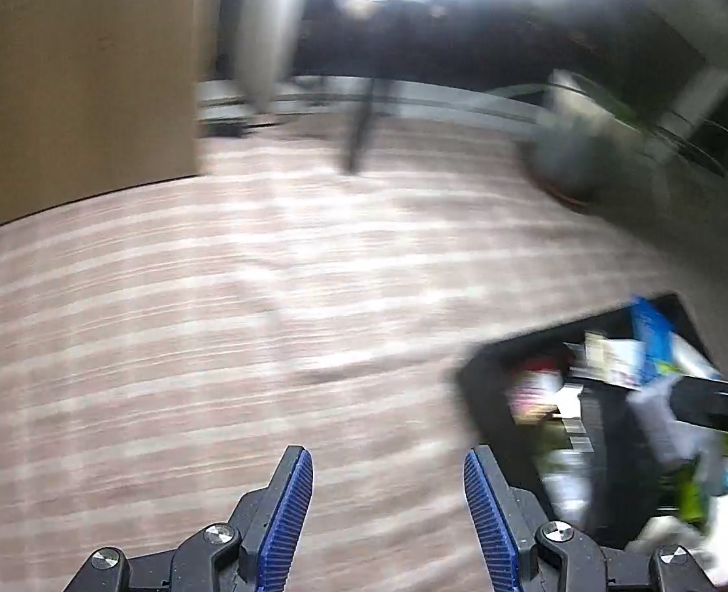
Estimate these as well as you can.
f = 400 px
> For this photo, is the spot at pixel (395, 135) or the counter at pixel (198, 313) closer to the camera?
counter at pixel (198, 313)
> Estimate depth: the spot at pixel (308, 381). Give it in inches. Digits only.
10.3
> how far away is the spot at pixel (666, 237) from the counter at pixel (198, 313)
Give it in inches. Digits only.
26.2
